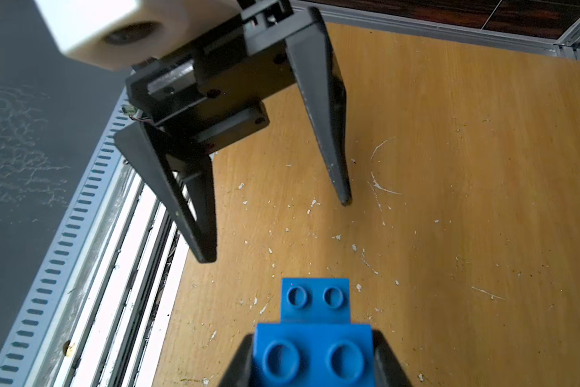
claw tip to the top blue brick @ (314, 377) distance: 0.022 metres
